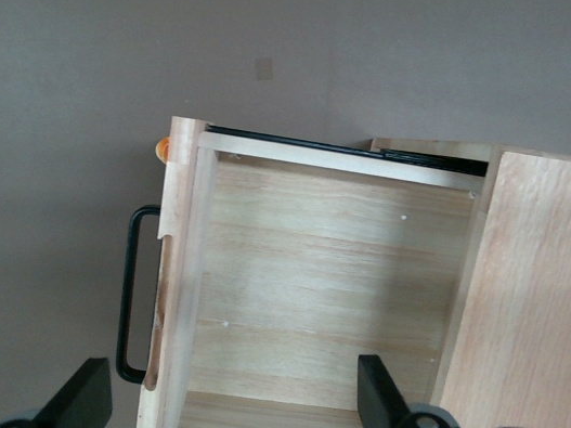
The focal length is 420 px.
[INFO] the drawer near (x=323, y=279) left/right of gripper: right
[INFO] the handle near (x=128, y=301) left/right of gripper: left
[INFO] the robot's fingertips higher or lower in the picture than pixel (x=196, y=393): higher
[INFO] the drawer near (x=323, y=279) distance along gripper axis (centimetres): 26
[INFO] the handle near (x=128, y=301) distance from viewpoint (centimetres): 37
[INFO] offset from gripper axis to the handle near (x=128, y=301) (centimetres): 11 to the left; 6 down
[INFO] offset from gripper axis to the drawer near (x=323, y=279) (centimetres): 8 to the right; 6 down
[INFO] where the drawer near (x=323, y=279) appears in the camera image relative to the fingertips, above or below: above
